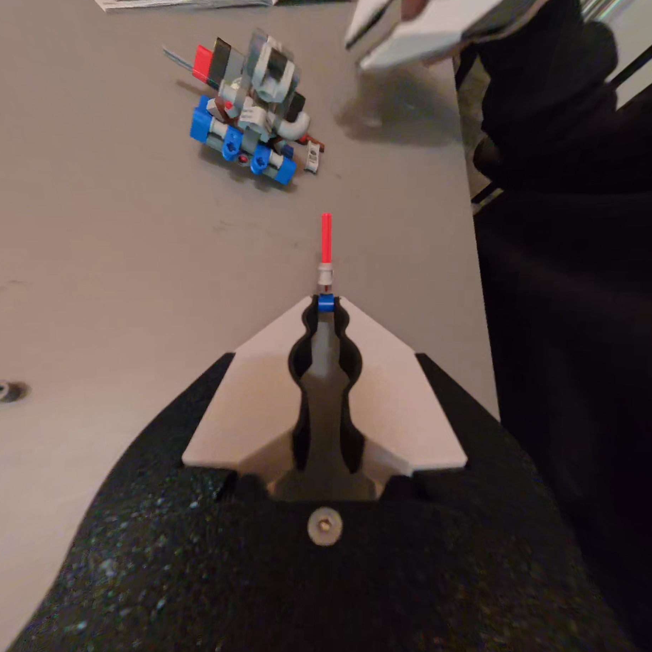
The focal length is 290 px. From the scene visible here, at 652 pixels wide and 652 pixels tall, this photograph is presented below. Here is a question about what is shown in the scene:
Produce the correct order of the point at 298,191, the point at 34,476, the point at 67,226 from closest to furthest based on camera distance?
the point at 34,476, the point at 67,226, the point at 298,191

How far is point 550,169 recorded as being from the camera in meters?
0.281

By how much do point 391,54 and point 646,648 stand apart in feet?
1.149

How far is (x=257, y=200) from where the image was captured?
0.174 meters

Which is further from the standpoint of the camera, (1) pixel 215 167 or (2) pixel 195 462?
(1) pixel 215 167

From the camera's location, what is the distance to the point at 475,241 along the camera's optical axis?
25.2cm

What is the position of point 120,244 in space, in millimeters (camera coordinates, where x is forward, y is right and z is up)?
(135, -96, 38)

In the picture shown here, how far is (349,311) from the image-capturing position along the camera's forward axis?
4.70 inches

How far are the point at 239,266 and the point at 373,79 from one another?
0.244 meters

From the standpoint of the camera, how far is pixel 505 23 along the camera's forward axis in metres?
0.179

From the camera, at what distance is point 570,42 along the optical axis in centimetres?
23.5

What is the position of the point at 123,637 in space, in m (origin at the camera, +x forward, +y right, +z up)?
(0.038, -0.027, -0.042)

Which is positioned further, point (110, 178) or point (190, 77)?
point (190, 77)

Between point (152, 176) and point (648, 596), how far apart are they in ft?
1.081

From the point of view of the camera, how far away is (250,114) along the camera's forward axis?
143 millimetres

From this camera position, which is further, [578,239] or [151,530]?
[578,239]

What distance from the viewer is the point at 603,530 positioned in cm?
15.5

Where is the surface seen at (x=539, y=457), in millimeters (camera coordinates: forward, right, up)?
(183, 138, -85)

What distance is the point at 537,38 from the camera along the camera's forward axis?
0.238 m

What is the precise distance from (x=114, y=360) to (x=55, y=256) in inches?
2.04

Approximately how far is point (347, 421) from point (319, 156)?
0.652 feet

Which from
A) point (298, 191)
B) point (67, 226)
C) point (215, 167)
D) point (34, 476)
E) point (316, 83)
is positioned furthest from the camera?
point (316, 83)

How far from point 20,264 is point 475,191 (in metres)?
0.831
